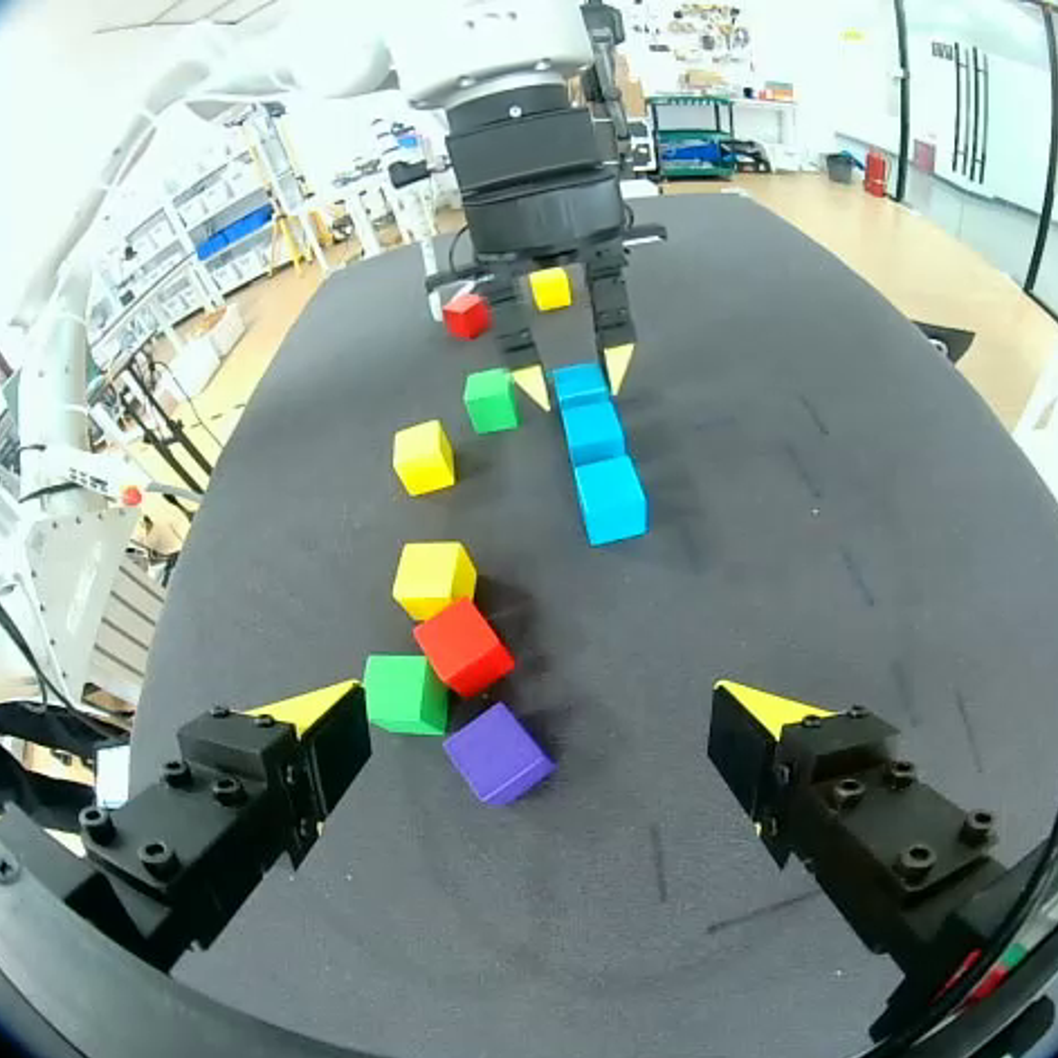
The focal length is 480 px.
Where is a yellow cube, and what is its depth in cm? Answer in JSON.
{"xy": [423, 461], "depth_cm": 27.2}
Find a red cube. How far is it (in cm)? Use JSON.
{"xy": [468, 657], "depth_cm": 19.0}
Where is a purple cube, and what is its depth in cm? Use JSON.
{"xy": [493, 753], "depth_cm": 16.3}
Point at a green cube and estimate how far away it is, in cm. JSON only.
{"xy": [403, 690], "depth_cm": 18.4}
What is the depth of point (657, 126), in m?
2.730
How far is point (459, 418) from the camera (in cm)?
33.1
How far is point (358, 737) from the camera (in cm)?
10.1
